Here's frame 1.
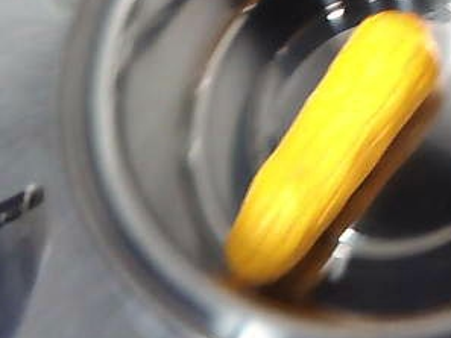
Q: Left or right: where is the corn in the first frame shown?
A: right
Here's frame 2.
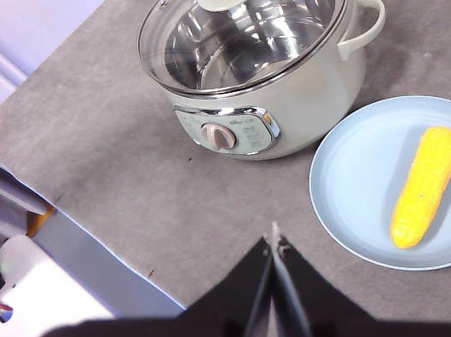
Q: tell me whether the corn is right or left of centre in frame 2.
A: right
